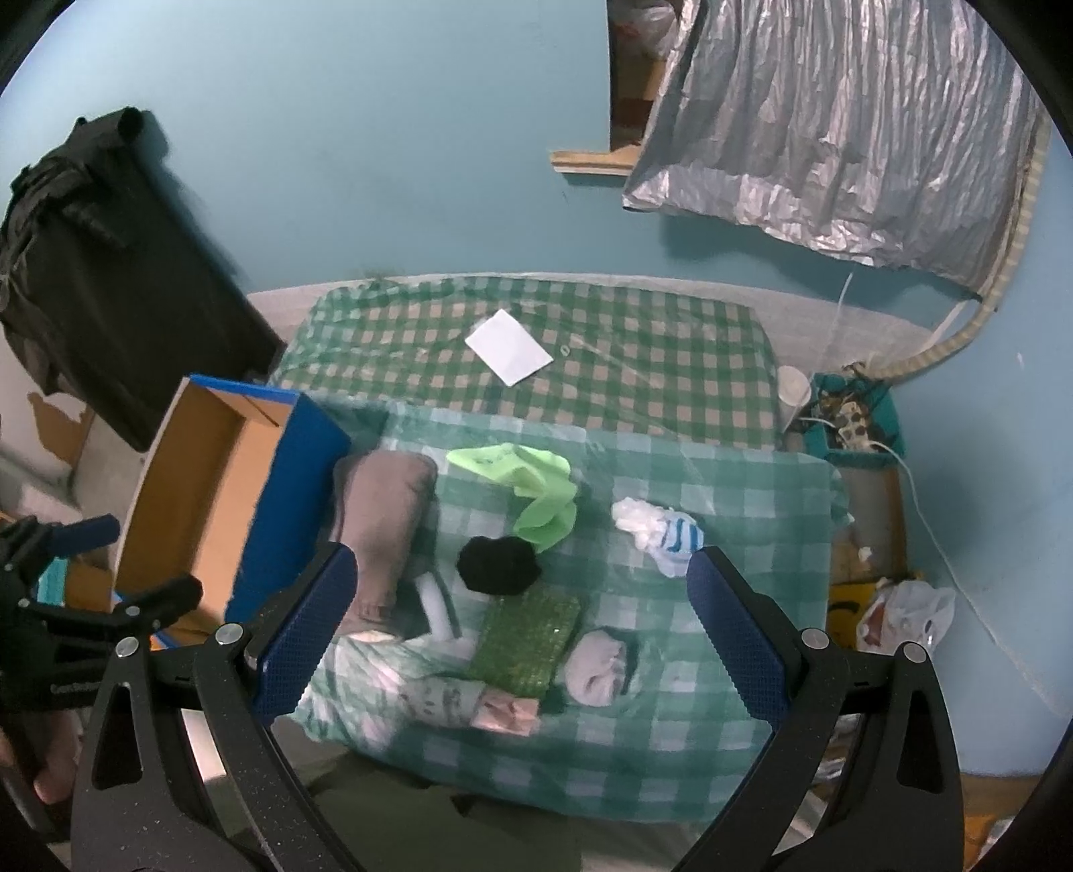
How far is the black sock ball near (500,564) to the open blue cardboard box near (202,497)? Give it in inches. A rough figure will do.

17

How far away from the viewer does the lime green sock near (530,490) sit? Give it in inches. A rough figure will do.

15

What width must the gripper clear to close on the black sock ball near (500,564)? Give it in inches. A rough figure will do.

3

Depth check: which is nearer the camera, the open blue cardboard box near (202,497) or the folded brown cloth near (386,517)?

folded brown cloth

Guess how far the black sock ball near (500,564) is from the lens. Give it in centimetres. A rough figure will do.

33

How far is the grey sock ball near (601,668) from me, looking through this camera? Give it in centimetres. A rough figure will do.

29

